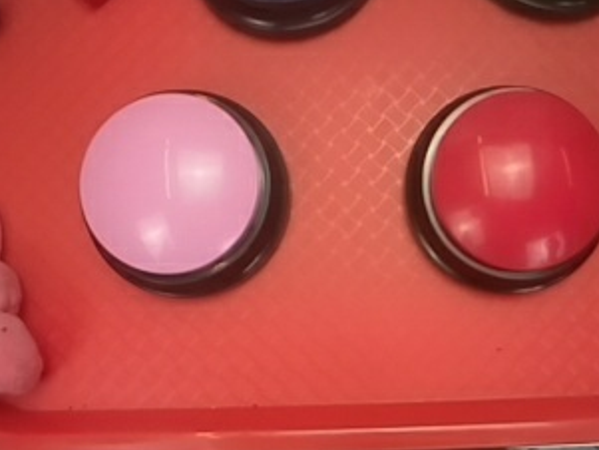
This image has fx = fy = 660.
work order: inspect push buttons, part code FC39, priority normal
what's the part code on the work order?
the part code is FC39.
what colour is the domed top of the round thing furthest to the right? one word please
red
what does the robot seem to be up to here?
pressing or handling push buttons
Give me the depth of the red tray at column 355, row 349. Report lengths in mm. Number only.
278
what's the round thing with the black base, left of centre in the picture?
a pink push button
